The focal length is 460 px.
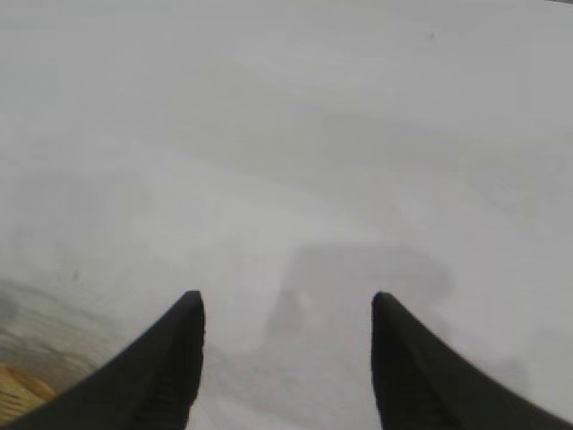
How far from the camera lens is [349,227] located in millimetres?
256

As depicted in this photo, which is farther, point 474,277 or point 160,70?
point 160,70

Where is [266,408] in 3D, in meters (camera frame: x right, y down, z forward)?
(-0.012, 0.107, 0.243)

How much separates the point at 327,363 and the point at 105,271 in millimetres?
142

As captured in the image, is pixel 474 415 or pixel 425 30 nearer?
pixel 474 415

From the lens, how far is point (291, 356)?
246 mm

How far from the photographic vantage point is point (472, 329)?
233 mm

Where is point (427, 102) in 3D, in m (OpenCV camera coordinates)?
(0.079, -0.059, 0.264)

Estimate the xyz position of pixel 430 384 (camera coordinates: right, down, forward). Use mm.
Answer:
(24, 31, 80)

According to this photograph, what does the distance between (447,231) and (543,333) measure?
0.216 feet

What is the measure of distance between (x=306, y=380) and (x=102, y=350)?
0.120 meters

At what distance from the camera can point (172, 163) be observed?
285mm

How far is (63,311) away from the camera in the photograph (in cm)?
27.7

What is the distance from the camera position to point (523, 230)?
0.239 m

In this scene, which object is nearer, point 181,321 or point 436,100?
point 181,321

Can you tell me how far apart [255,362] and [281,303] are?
0.034 meters

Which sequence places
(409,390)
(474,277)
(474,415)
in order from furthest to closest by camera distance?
(474,277), (409,390), (474,415)

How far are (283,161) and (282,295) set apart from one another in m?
0.078

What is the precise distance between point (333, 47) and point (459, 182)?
0.112 metres

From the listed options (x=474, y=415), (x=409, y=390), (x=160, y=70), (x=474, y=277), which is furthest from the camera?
(x=160, y=70)

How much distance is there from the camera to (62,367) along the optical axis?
0.270 m

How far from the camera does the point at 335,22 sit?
28.7 cm

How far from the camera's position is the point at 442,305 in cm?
23.8
